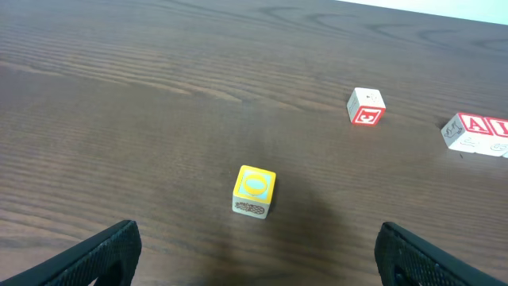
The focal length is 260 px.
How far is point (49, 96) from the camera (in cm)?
28.8
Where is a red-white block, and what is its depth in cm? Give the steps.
Position in the image: (468, 135)
Edges: (465, 151), (469, 114)
Apparent span = √((469 - 465)² + (151 - 114)²) = 37 px
True span ≈ 4.1 cm
Distance from the camera = focal length · true span / apparent span = 260 · 4.1 / 37 = 28.8 cm
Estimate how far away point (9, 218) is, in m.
0.202
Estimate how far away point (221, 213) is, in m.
0.221
